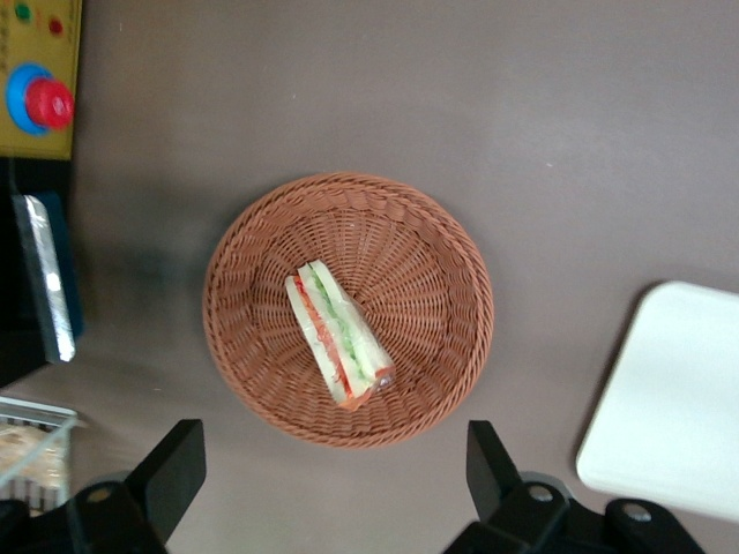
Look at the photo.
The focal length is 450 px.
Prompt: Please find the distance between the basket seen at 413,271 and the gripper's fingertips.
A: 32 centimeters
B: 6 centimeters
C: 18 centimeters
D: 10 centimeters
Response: A: 32 centimeters

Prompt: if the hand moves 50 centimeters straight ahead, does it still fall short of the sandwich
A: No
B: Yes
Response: A: No

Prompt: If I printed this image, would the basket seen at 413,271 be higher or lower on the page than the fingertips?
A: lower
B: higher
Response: B: higher

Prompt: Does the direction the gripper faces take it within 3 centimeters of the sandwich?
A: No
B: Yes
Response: A: No

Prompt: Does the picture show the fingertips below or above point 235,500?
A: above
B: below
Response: A: above

